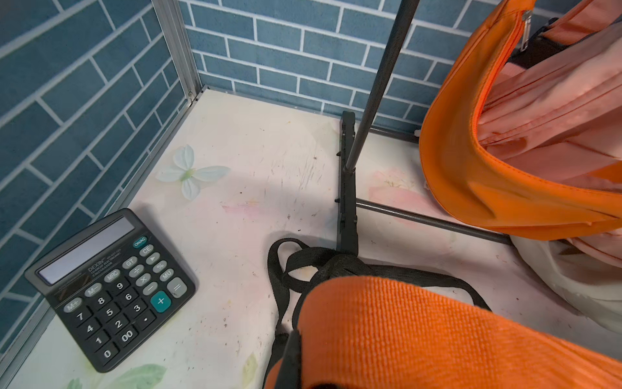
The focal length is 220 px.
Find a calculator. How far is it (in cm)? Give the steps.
Position in the image: (113, 282)
Edge pixels: (75, 234), (151, 334)
Span in pixels = √((151 − 75)² + (334 − 234)²) = 126 px
Real span ≈ 14.7 cm
Distance = focal length × real span / span in pixels = 220 × 14.7 / 126 = 25.7 cm
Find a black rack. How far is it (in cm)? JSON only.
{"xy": [348, 191], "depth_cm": 36.8}
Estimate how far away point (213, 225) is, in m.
0.330
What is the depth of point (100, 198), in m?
0.363
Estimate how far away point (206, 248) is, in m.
0.312
